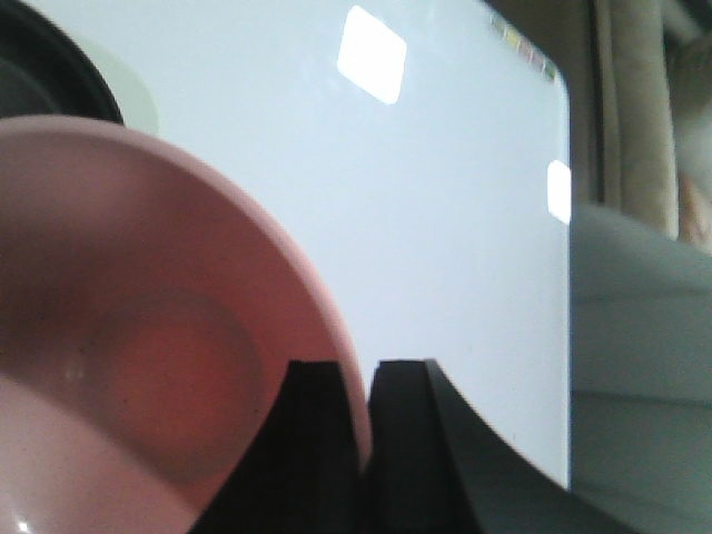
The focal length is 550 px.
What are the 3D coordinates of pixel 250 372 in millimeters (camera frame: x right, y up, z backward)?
(-30, -35, -161)

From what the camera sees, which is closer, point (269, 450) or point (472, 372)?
point (269, 450)

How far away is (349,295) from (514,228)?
0.277 m

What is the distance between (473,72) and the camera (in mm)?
652

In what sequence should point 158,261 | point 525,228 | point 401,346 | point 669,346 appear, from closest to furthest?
point 158,261 < point 401,346 < point 525,228 < point 669,346

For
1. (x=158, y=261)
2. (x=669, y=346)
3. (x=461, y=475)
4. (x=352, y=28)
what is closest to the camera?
(x=461, y=475)

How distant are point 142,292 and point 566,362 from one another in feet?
1.961

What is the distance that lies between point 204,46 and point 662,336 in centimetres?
71.9

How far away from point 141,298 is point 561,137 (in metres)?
0.729

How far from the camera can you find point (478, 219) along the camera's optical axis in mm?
595

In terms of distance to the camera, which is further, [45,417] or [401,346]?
[401,346]

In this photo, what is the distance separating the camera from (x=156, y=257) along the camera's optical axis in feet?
0.489

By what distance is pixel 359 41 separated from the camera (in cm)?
52.7

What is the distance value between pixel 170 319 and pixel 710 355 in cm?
79.3

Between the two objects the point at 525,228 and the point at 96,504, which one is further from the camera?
the point at 525,228

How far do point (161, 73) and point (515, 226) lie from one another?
0.427 meters

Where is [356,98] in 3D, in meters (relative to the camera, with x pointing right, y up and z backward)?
(0.004, 0.144, -0.507)

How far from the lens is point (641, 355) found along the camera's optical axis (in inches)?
31.41

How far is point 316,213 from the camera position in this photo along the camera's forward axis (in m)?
0.444

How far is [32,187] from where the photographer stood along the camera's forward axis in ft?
0.404

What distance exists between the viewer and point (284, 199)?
0.424m

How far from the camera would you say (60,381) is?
15.8 cm

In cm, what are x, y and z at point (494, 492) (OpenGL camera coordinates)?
(1.8, -3.0, -6.9)
